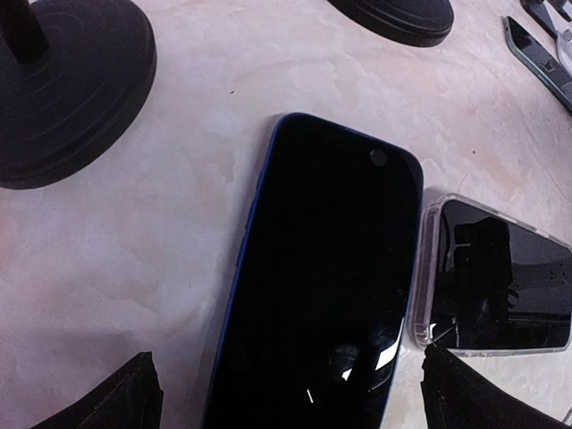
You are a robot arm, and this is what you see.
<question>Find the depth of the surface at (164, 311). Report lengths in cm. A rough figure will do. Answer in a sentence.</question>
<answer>From the viewpoint of this photo, the surface at (164, 311) is 11 centimetres away.</answer>
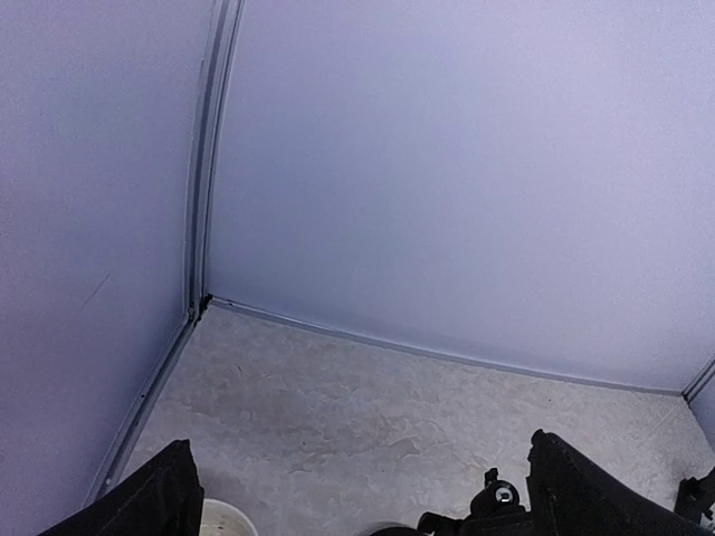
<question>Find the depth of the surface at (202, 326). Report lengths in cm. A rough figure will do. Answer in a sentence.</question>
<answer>From the viewpoint of this photo, the surface at (202, 326) is 58 centimetres away.</answer>
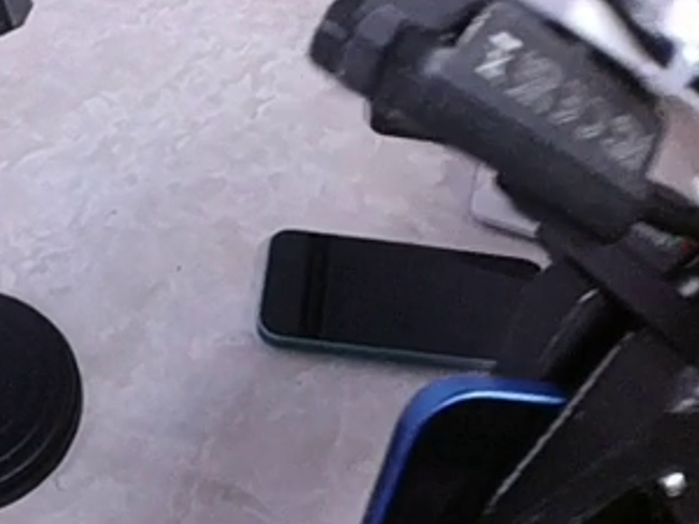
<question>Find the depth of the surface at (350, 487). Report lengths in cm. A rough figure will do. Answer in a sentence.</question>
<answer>From the viewpoint of this photo, the surface at (350, 487) is 34 centimetres away.</answer>
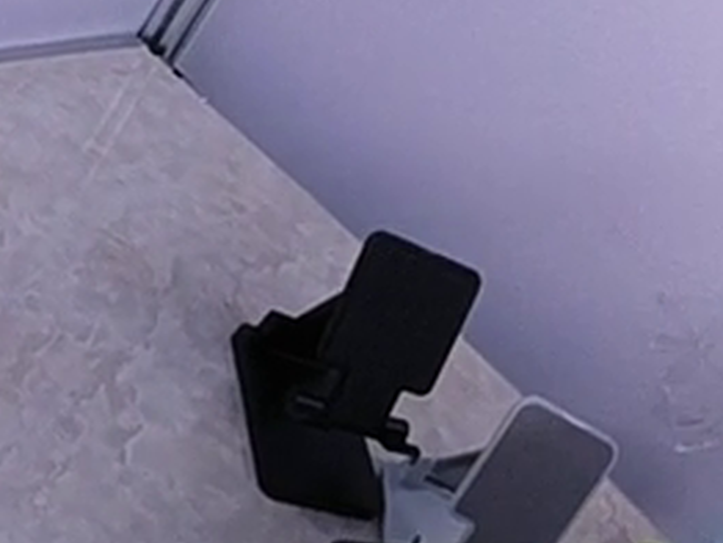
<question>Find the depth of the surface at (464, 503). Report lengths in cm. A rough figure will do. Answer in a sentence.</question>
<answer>From the viewpoint of this photo, the surface at (464, 503) is 44 centimetres away.</answer>
